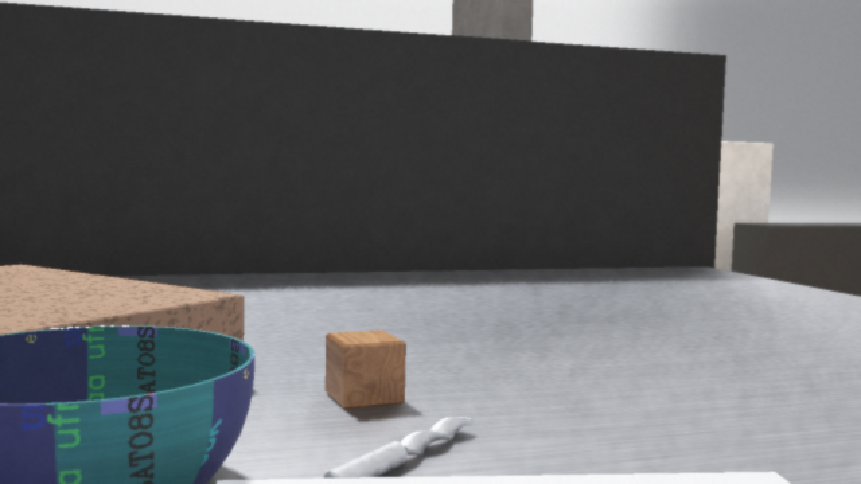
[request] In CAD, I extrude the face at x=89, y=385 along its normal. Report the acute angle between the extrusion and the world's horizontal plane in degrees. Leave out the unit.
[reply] 18
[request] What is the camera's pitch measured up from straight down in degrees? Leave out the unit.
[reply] 85
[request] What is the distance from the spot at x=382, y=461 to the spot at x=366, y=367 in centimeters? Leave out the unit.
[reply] 8.6
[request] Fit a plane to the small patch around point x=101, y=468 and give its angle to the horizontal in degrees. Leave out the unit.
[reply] 75
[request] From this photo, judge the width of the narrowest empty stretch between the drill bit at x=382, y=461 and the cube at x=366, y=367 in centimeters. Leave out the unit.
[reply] 4.2
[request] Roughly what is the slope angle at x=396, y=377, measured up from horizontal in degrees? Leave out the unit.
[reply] 90
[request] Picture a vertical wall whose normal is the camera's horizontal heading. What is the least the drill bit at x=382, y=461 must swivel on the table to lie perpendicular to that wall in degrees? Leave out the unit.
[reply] 33
